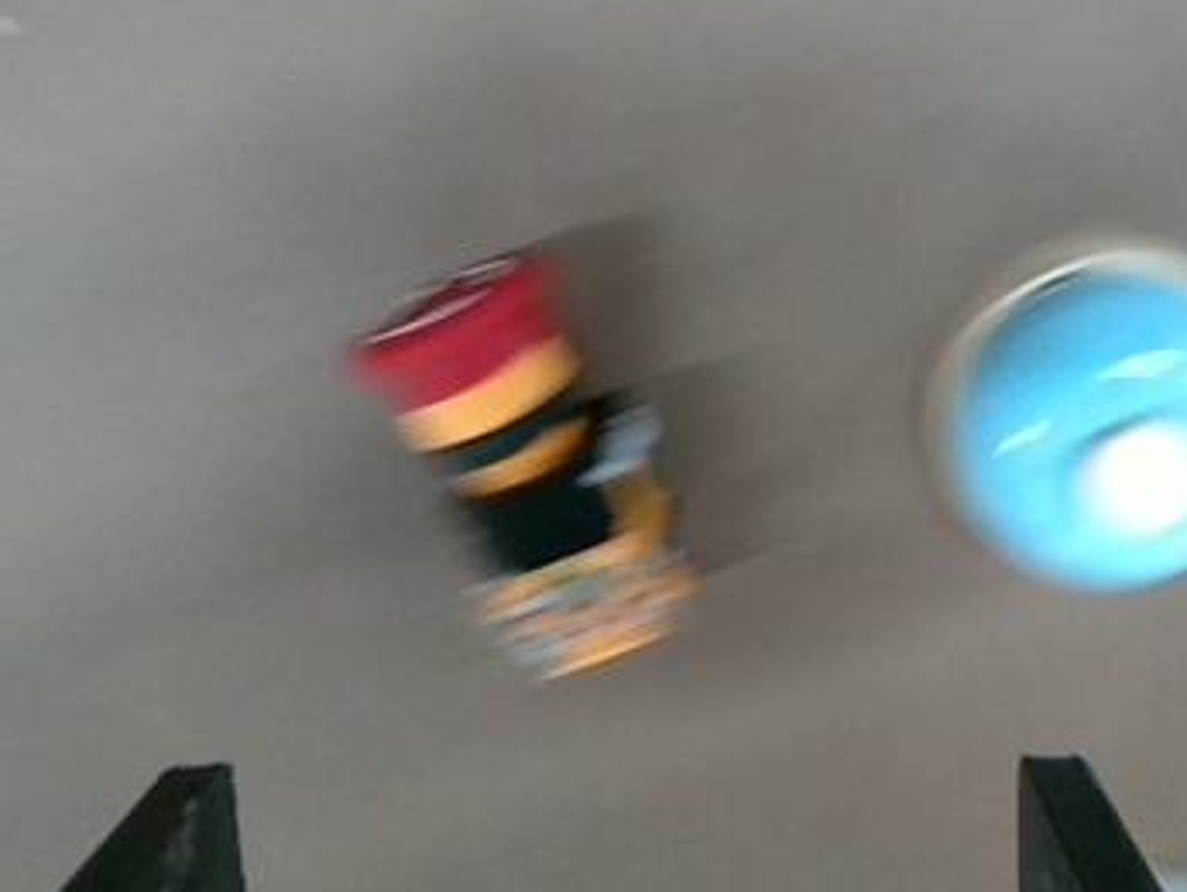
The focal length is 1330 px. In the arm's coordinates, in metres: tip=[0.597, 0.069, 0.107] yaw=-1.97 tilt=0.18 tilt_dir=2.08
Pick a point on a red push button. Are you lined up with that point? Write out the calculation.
Red push button: pixel (519, 468)
Where the gripper would land: (715, 449)
Gap right in the picture ≈ -0.035 m
Gap up in the picture ≈ 0.005 m
Picture right, in the arm's axes = (cos(yaw), sin(yaw)) = (cos(-1.97), sin(-1.97)) = (-0.389, -0.921)
Picture up, in the arm's axes = (-sin(yaw), cos(yaw)) = (0.921, -0.389)
Move = gap right × picture right + gap up × picture up = -0.035 × (-0.389, -0.921) + 0.005 × (0.921, -0.389) = (0.018, 0.030) m
New position = tip + move = (0.597, 0.069) + (0.018, 0.030) = (0.615, 0.099) m
Distance to move = √(0.018² + 0.030²) = 0.035 m
Lined up (within 0.02 m)? 0.035 ≥ 0.02, so no
